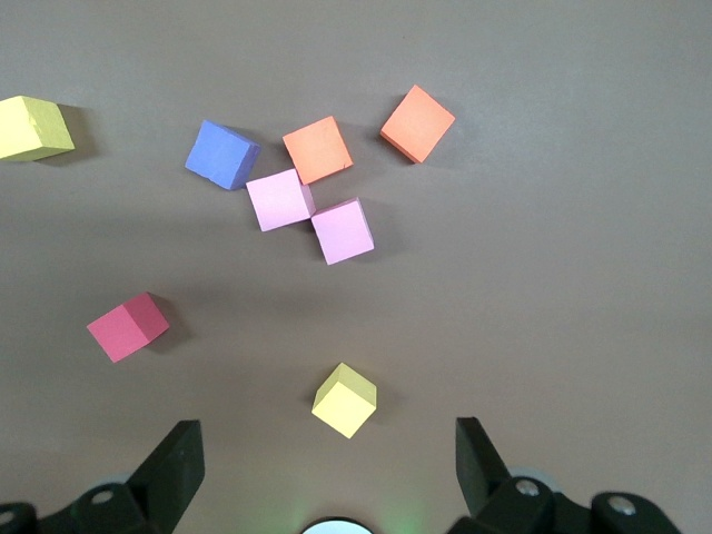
The separation between the fingertips and the yellow block at (x=345, y=403) measures 41.5 cm.
The gap between the jaw tips and the pink block at (x=339, y=225) is about 36.1 cm.
